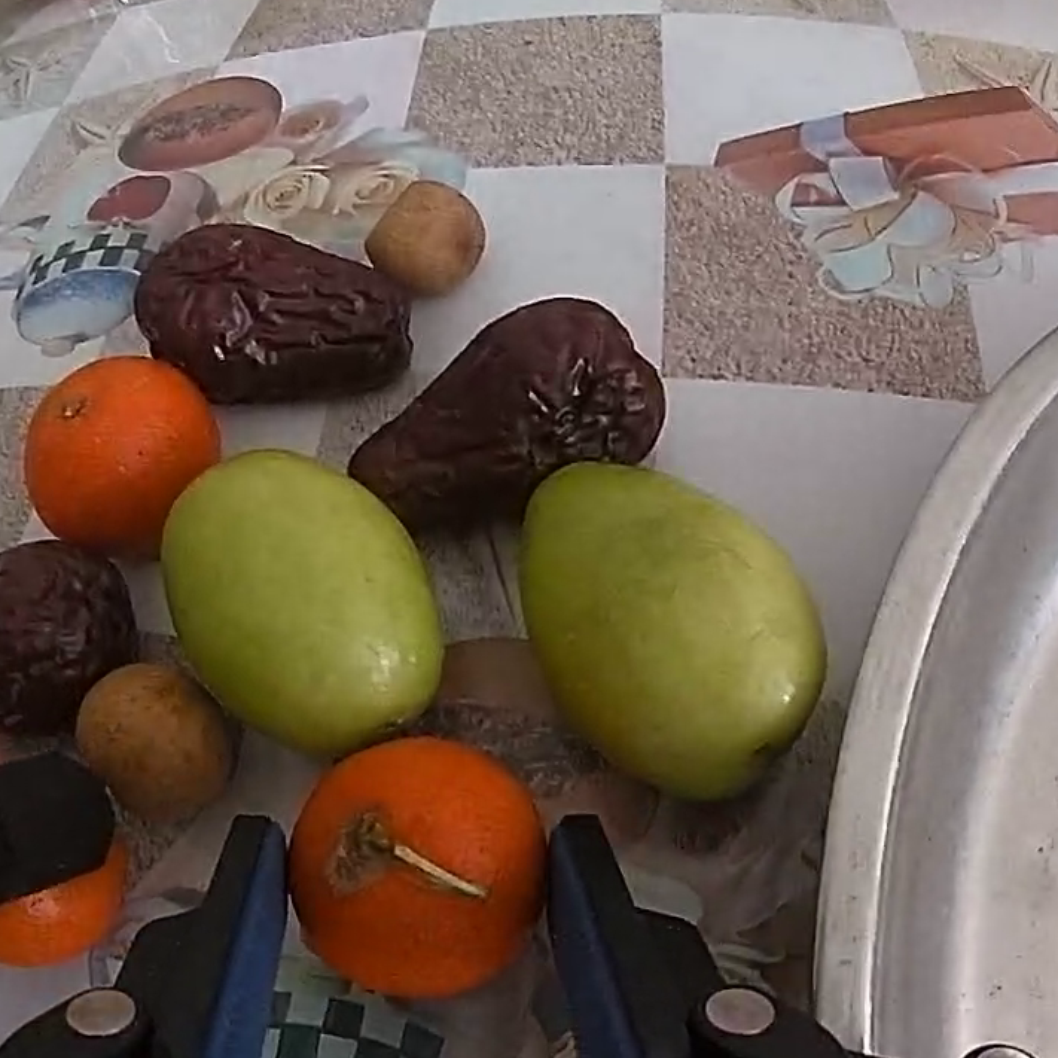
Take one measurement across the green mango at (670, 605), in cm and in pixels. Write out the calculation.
Physical size: about 3.7 cm
Opposite edges: (597, 748), (723, 505)
Size in the image = sqrt((723 - 597)^2 + (748 - 505)^2) = 274 px
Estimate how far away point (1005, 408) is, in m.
0.111
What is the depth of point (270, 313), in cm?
16.4
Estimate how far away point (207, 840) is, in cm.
15.0
